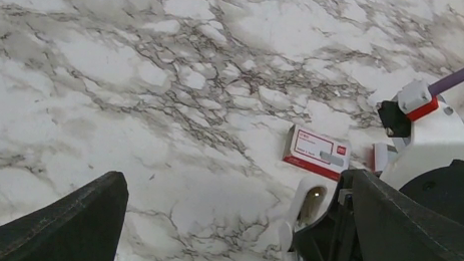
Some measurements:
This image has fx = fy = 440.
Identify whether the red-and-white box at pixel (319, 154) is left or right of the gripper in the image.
Going by the photo, right.

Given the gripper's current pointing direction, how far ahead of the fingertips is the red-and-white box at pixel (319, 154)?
About 19.1 centimeters.

